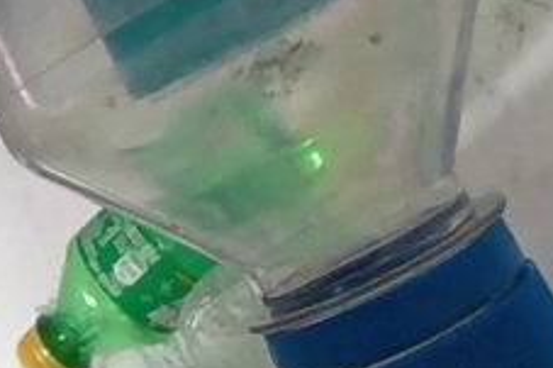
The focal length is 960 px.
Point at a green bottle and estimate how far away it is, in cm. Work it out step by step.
Pixel: (130, 276)
Endpoints: (60, 287), (161, 340)
Size in pixels = √((161 − 60)² + (340 − 287)²) = 114 px
Physical size ≈ 5.0 cm
Depth = focal length × physical size ÷ size in pixels = 960 × 5.0 ÷ 114 = 42.1 cm
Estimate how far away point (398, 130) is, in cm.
9.8
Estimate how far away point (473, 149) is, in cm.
38.5
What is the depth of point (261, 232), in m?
0.100
